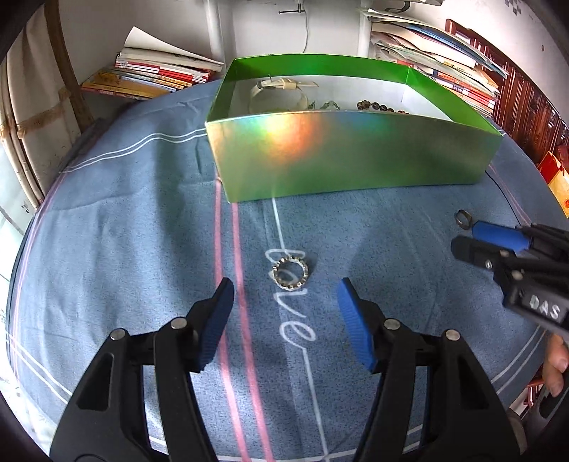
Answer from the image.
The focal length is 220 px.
What's the z-distance of point (x=301, y=259) from the camera in centimetres? Leave out the unit.
=> 13.9
Estimate how far from the lens point (x=435, y=344) is. In centimetres, please. Leave out the unit.
=> 6.1
Depth to point (x=150, y=161), please. In centimetres, please. Leave out the unit.
=> 20.2
What's the straight distance from point (x=325, y=72) over to point (x=158, y=340) in centimetres? Leave out the unit.
=> 33.2
I'd like to know which is nearer the camera: point (x=158, y=340) or point (x=263, y=198).
=> point (x=158, y=340)
Which lies at the greater depth: point (x=325, y=72) or point (x=377, y=129)?
=> point (x=325, y=72)
Please compute the straight-line distance between point (x=301, y=259) and point (x=435, y=344). In centimetres, please. Leave out the unit.
=> 9.5
Work out how far point (x=263, y=198) is from point (x=150, y=161). In centimetres, please. Leave out the unit.
=> 14.5
